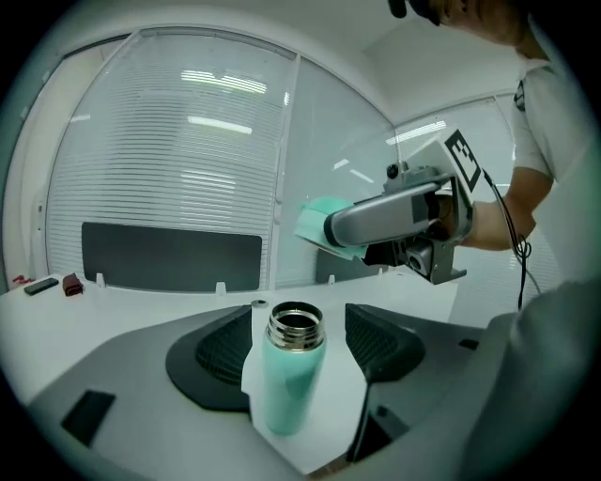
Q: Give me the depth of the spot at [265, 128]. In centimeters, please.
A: 58.7 cm
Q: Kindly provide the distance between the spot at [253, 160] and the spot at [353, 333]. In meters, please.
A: 0.694 m
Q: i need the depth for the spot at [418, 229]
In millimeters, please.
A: 81 mm
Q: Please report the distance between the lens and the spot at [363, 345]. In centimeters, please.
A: 6.6 cm
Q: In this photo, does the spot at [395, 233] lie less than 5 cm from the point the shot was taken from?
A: no
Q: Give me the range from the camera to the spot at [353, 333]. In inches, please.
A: 3.1 in
